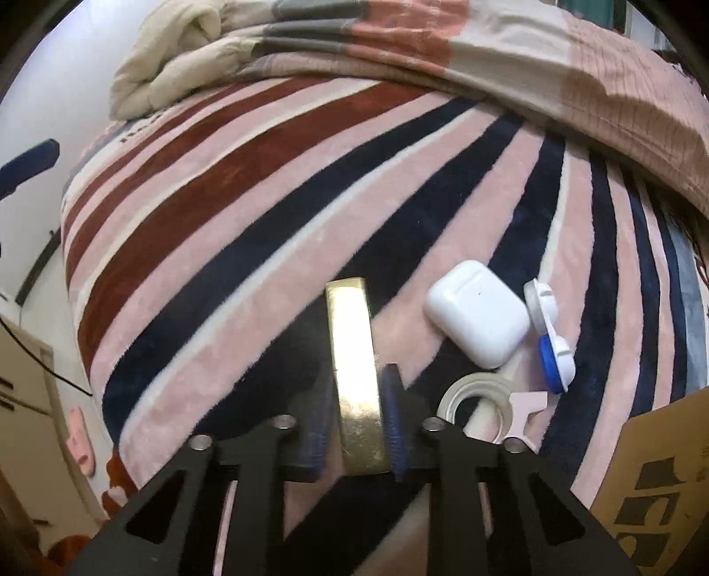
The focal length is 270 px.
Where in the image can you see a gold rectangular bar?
(355,355)

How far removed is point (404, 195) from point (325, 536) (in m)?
0.200

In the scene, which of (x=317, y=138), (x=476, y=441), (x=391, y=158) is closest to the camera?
(x=476, y=441)

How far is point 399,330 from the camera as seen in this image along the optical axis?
0.130m

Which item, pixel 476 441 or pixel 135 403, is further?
pixel 135 403

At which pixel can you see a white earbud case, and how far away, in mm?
(479, 313), 117 mm

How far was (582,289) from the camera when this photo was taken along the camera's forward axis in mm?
133

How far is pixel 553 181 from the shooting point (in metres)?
0.190

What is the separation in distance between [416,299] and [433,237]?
0.044 meters

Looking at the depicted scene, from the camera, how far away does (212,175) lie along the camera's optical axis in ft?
0.656

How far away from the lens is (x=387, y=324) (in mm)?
132

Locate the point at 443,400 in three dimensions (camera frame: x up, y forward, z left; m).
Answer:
(-0.043, 0.110, -0.040)

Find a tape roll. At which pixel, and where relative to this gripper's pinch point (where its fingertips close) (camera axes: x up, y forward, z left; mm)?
(474,406), offset (-11, -20, -54)

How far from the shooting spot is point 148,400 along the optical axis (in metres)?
0.113

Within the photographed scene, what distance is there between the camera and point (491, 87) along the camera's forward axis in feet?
0.792

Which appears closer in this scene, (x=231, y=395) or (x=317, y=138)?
(x=231, y=395)

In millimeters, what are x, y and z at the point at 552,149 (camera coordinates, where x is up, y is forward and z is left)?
(186, 226, -243)

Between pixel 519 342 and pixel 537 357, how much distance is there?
0.017 m

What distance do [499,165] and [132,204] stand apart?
0.356 metres

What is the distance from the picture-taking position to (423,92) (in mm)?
288
